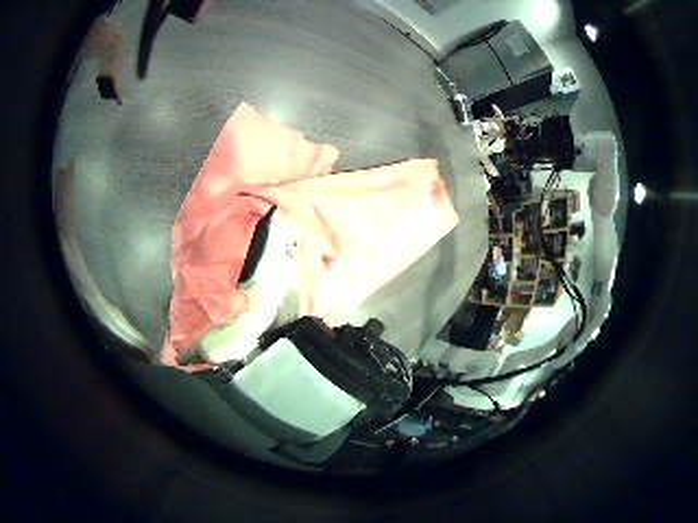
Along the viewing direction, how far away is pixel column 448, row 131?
53.7 cm.
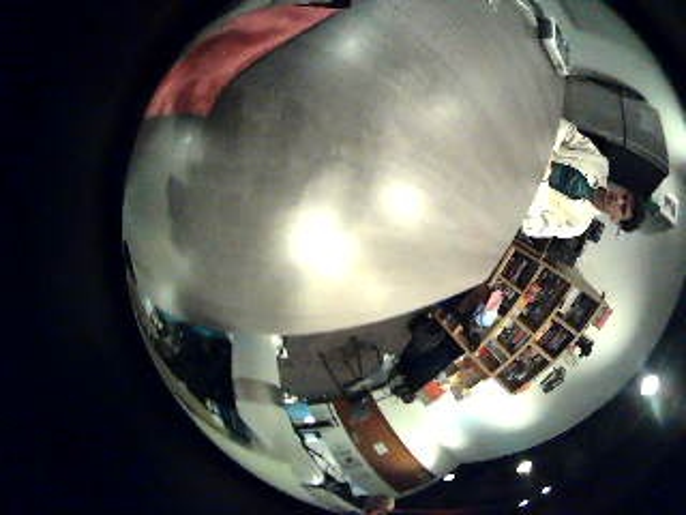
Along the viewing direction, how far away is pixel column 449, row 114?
15.0 cm.
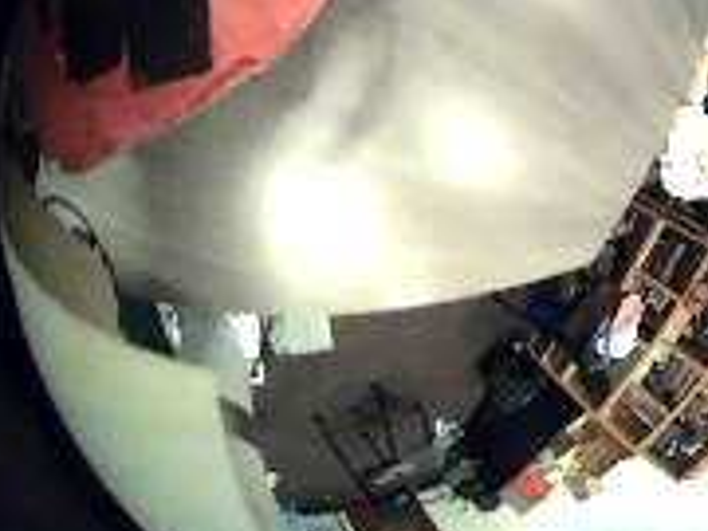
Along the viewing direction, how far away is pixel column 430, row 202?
26.8 cm.
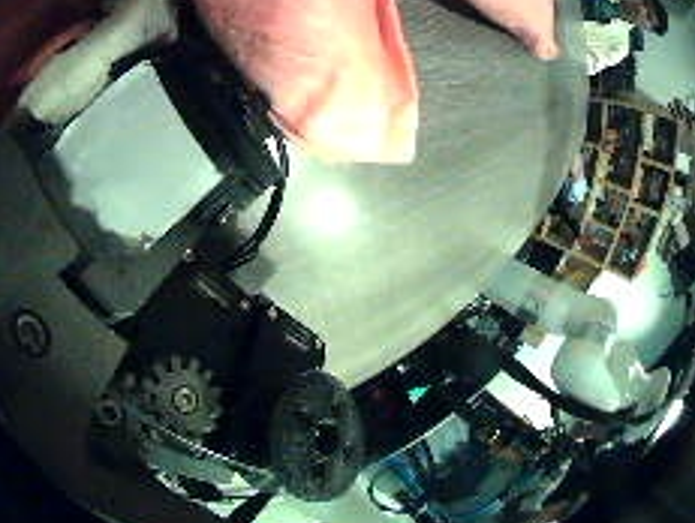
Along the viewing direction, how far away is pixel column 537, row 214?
29.4 cm.
